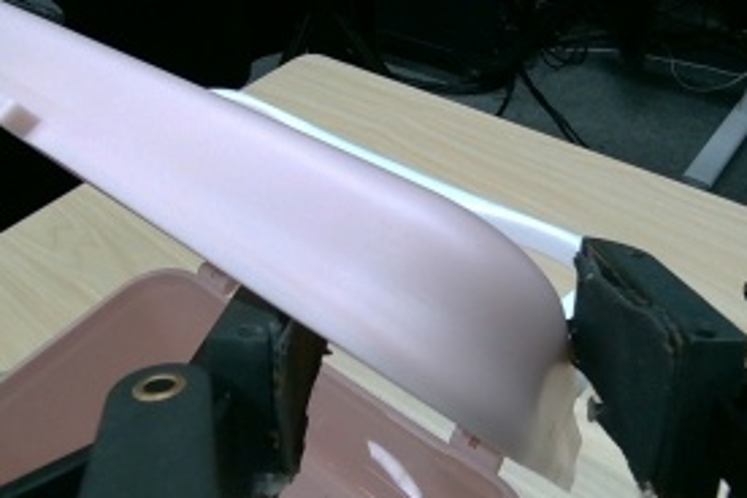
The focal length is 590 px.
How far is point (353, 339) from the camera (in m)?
0.072
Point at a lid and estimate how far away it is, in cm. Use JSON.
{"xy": [274, 207], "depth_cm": 7.8}
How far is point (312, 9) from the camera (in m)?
1.525
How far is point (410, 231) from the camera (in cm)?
7.4
